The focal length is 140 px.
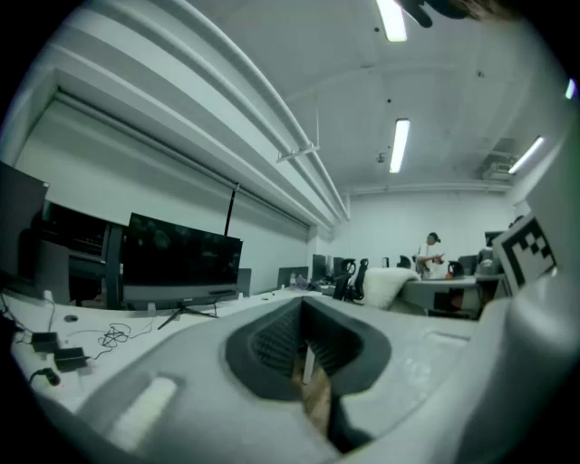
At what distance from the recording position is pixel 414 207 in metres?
2.118

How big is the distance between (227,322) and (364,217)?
2977mm

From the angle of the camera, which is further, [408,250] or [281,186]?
[408,250]

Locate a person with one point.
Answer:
(433,256)

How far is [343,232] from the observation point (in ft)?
8.960

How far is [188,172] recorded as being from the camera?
0.763m

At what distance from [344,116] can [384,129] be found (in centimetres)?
61.6

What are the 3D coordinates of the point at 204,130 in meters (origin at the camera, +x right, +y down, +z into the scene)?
(-0.571, -0.657, 0.695)

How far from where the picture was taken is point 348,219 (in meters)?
2.317

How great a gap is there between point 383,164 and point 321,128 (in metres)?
1.369

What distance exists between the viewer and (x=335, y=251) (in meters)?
2.706

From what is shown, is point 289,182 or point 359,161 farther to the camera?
point 359,161

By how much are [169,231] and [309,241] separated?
6.441ft

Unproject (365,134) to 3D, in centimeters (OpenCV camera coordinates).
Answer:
(106.9, -136.1, 156.5)

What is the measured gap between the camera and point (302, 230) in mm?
2116

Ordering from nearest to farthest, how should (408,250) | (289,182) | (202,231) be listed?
(202,231)
(289,182)
(408,250)

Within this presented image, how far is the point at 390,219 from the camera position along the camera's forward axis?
2.320 meters

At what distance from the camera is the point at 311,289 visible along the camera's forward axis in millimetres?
1318
